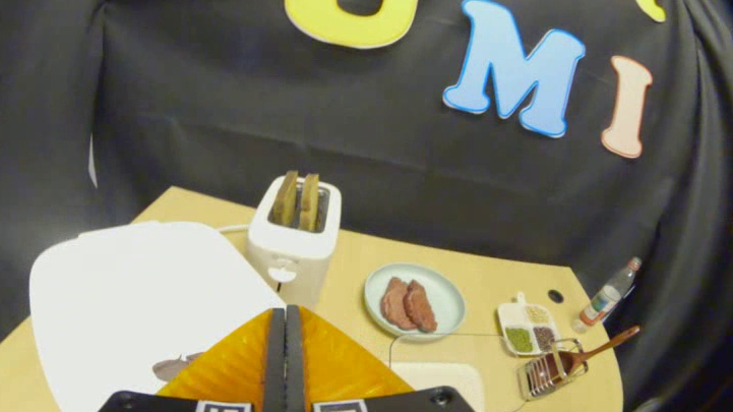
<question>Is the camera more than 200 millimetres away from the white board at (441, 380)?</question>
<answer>Yes</answer>
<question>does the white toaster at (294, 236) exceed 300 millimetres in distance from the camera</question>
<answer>Yes</answer>
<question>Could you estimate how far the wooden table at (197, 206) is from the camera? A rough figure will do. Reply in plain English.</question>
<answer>The distance from the camera to the wooden table at (197, 206) comes out to 750 millimetres.</answer>
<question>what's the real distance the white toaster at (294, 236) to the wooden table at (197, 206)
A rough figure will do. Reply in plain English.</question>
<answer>The wooden table at (197, 206) lies at a distance from the white toaster at (294, 236) of about 417 millimetres.</answer>
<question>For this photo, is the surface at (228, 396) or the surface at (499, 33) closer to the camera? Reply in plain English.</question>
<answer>Of the surface at (228, 396) and the surface at (499, 33), the lower depth value goes to the surface at (228, 396).</answer>
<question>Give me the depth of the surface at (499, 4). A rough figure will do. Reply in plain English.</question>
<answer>Seen from the camera, the surface at (499, 4) lies at a depth of 610 millimetres.</answer>
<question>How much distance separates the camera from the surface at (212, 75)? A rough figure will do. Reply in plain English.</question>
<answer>The distance from the camera to the surface at (212, 75) comes out to 666 millimetres.</answer>
